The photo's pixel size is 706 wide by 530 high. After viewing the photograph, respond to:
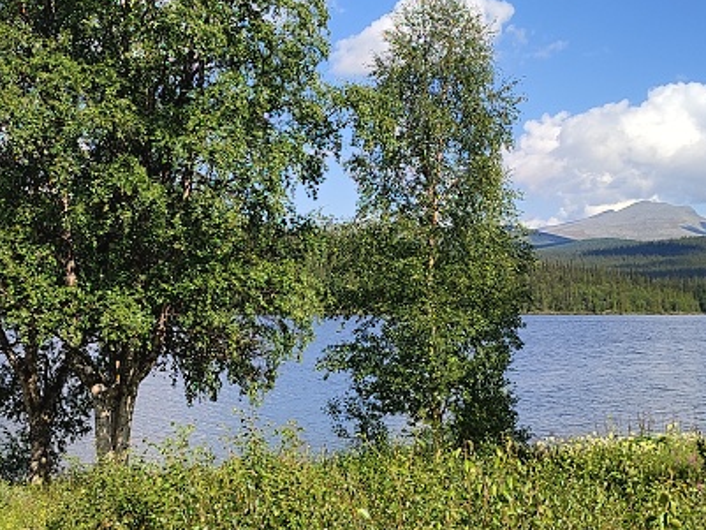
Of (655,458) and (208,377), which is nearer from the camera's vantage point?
(655,458)

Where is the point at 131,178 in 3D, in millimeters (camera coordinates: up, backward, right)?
(1472, -13500, -3839)

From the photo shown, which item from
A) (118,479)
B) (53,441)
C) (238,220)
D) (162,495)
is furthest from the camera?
(53,441)

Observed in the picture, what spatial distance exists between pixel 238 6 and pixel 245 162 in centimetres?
347

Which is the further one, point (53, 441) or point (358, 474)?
point (53, 441)

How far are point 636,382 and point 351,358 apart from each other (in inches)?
1349

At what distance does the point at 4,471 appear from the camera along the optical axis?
1835 cm

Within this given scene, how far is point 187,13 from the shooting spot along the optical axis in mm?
14103

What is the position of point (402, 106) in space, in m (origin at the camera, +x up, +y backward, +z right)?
(3.70, -19.00, 1.09)

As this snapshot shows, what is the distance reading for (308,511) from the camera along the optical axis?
6.79 metres

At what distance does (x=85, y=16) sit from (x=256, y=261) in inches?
223

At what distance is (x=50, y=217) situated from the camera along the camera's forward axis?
50.3 feet

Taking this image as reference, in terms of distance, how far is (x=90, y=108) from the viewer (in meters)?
13.4

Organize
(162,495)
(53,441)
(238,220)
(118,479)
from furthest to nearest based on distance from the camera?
(53,441)
(238,220)
(118,479)
(162,495)

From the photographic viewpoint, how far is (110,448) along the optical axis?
52.7 ft

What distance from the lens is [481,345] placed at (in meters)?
18.3

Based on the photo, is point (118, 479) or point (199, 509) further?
point (118, 479)

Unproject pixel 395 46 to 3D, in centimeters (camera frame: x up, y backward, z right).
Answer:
(533, -1992, 97)

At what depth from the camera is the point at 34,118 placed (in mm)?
13184

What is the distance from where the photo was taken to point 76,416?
60.4 ft

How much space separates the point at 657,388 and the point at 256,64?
123 feet

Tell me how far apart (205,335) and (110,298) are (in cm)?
255

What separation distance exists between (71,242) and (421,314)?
7.66m
